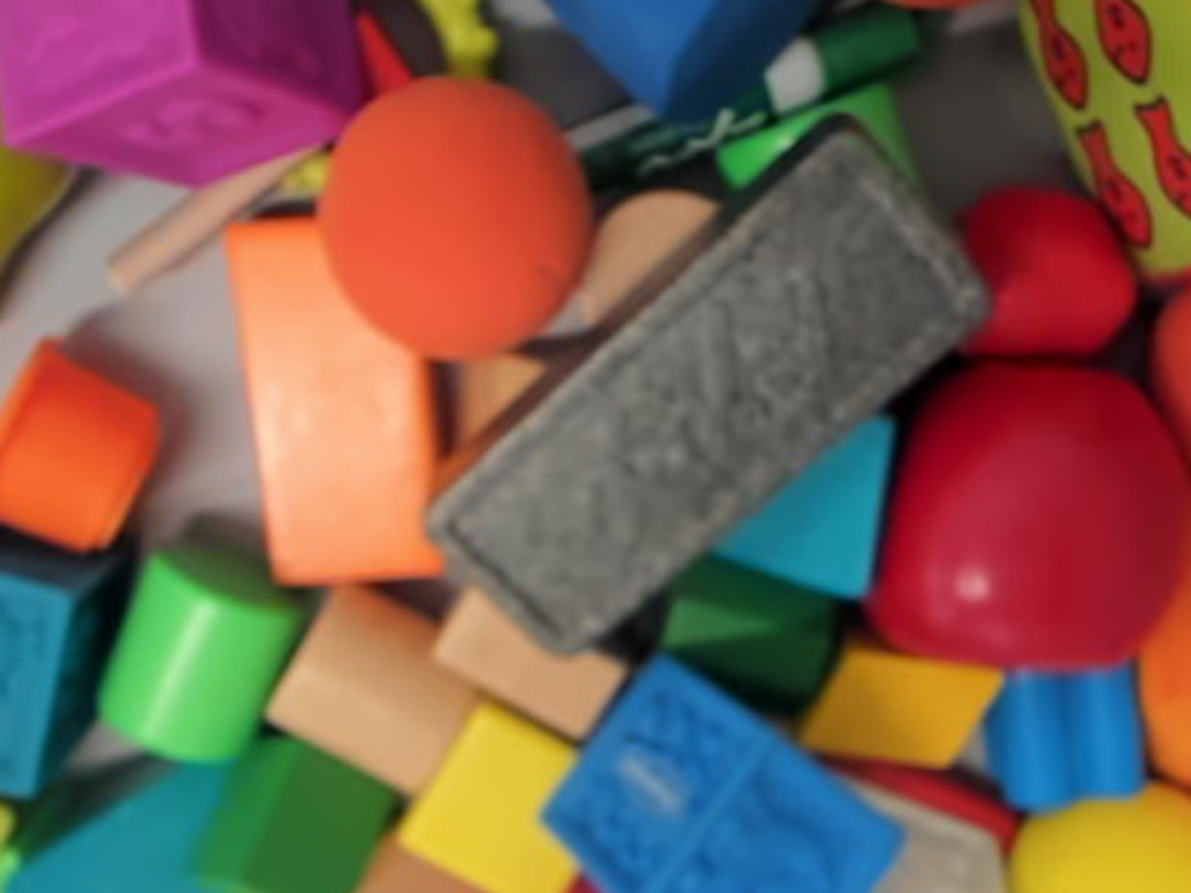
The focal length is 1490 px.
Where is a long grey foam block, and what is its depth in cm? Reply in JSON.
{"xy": [825, 288], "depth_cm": 30.3}
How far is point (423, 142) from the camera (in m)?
0.298
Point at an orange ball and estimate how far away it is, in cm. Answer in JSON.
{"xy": [454, 213], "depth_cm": 29.7}
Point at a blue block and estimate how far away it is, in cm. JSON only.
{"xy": [710, 831], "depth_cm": 32.3}
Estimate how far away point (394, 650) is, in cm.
36.7
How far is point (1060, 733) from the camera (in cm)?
38.3
